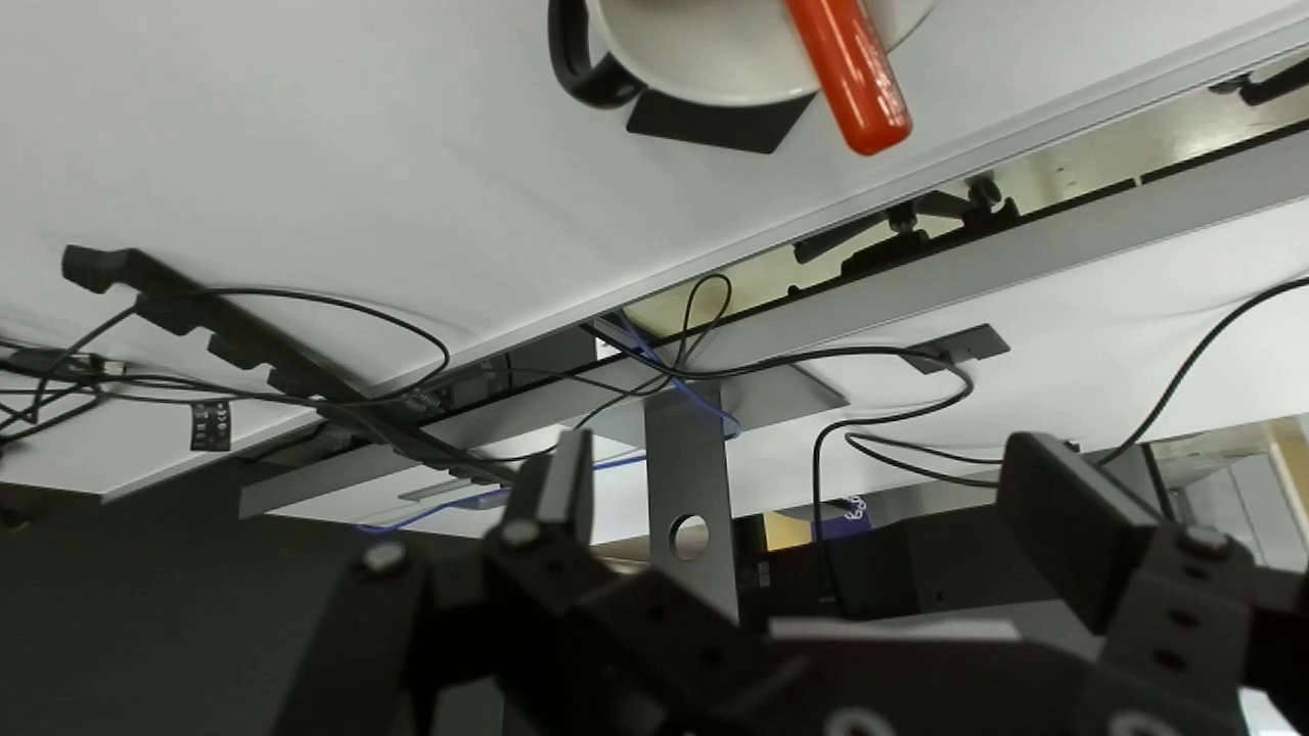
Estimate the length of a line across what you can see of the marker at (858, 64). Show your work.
Real span ≈ 1.8 cm
Edge pixels: (818, 82), (885, 54)
Span in the image = √((885 - 818)² + (82 - 54)²) = 73 px
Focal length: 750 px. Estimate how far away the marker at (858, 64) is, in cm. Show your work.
Distance from the camera = focal length × real span / span in the image = 750 × 1.8 / 73 = 18.5 cm
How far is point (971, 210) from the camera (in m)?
0.516
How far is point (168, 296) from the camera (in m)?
0.466
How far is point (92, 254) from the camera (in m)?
0.429
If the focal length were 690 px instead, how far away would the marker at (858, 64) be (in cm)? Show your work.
Distance from the camera = focal length × real span / span in the image = 690 × 1.8 / 73 = 17.0 cm
